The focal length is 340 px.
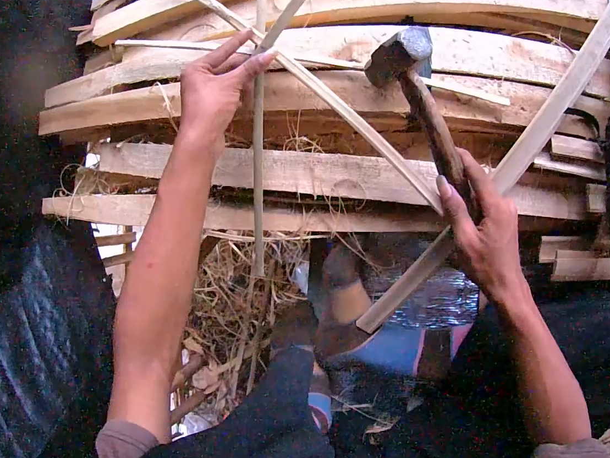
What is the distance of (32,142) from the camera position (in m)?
0.497

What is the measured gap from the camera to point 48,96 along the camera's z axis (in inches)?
18.24

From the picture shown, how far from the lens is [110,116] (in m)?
0.430

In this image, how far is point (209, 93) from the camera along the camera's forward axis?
29.9 centimetres

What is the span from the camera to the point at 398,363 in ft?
1.493

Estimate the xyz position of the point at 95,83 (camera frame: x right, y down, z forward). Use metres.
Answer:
(-0.343, -0.239, 0.439)

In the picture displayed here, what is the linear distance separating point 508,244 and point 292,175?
0.252 m

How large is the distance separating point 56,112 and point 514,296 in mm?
732

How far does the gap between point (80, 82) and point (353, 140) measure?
18.51 inches

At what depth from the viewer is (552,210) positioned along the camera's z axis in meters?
0.315

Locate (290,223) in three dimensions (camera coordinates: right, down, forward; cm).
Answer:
(-1.9, -0.7, 42.9)

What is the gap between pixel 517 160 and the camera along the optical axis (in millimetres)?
307

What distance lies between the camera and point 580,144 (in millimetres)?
275

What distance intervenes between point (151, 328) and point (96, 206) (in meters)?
0.318

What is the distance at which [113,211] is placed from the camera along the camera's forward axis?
0.479m

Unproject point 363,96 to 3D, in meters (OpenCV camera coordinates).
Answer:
(0.063, -0.144, 0.343)

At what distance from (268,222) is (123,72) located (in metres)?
0.323
